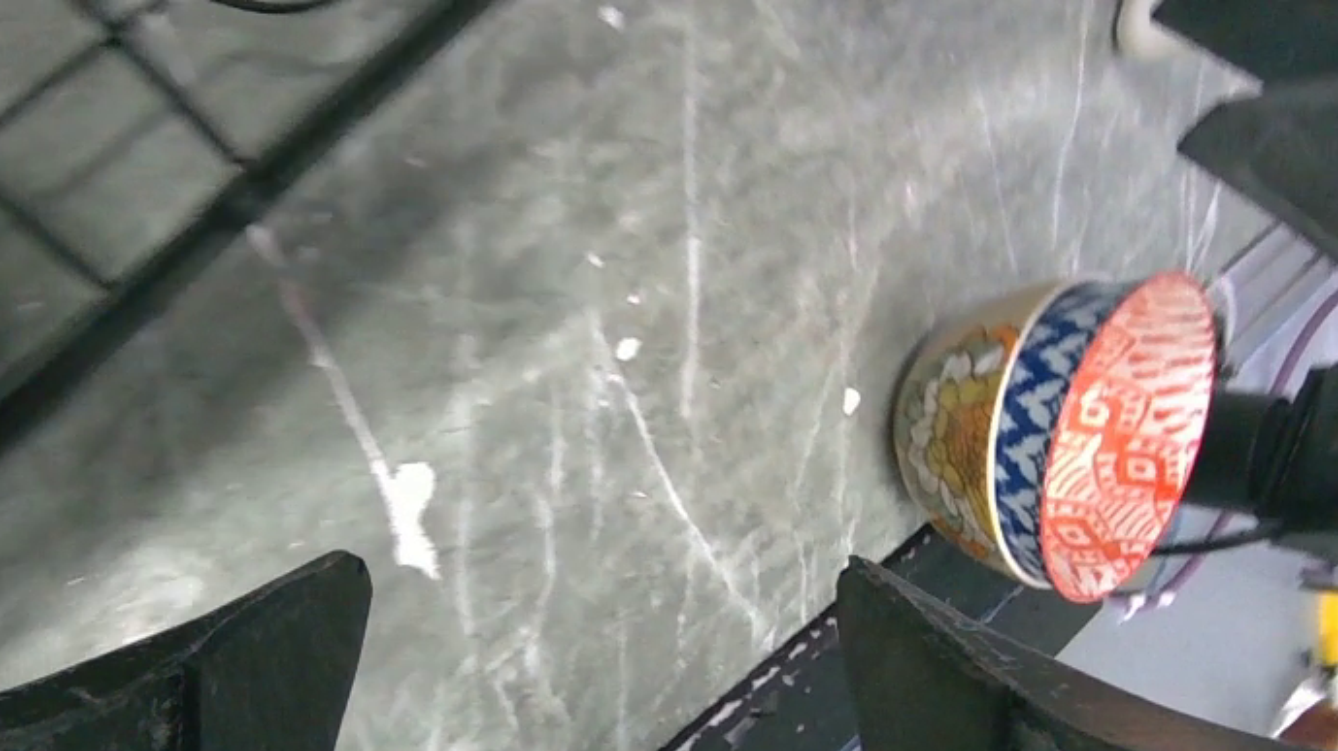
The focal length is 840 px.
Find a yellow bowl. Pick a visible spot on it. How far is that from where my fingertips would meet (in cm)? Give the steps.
Where the fingertips would meet: at (598, 569), depth ≈ 14.9 cm
Yellow bowl: at (946, 408), depth ≈ 29.1 cm
Forward = object depth − fingertip depth = 29.1 − 14.9 = 14.2 cm
Right of the fingertips ≈ 11.5 cm
Down from the fingertips ≈ -3.9 cm
Distance = √(forward² + right² + down²) = √(14.2² + 11.5² + (-3.9)²) = 18.7 cm
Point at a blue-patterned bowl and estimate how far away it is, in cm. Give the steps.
Position in the image: (1067, 325)
Edge pixels: (1006, 560), (1083, 283)
Span in the image = √((1083 − 1006)² + (560 − 283)²) = 288 px
Actual span ≈ 9.6 cm
Distance from the camera = focal length × actual span ÷ span in the image = 840 × 9.6 ÷ 288 = 28.0 cm
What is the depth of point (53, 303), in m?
0.175
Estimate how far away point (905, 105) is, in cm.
31.5
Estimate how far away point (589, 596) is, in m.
0.267
